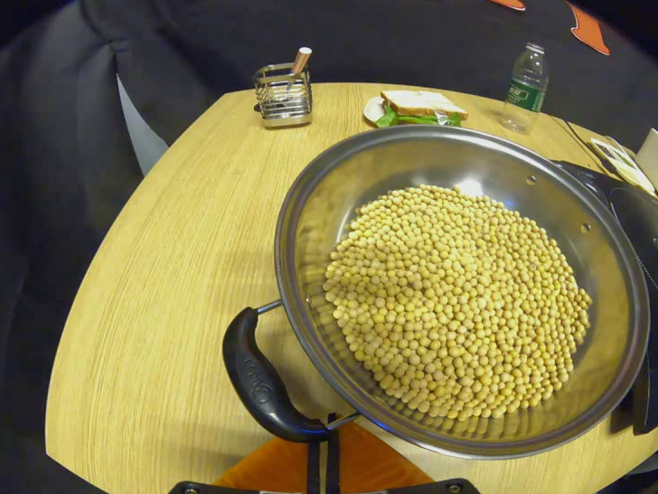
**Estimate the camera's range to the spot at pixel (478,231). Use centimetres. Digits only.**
22.3

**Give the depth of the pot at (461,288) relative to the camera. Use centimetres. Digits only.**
19.2

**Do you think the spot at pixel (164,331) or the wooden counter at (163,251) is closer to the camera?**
spot at pixel (164,331)

